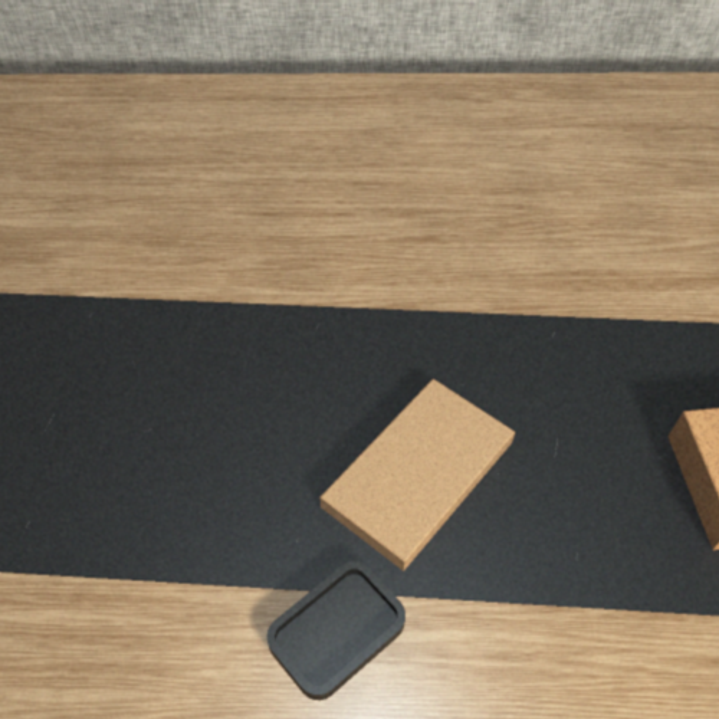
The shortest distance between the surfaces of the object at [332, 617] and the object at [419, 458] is 1.5 cm.
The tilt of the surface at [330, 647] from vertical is 90 degrees.
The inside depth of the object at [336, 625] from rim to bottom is 0.8 cm.
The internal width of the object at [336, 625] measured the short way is 4.0 cm.
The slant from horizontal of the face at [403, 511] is 0 degrees.
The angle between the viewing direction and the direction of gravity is 37 degrees.
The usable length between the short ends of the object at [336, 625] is 6.3 cm.
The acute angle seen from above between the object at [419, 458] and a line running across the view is 51 degrees.
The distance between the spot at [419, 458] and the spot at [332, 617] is 11.1 cm.
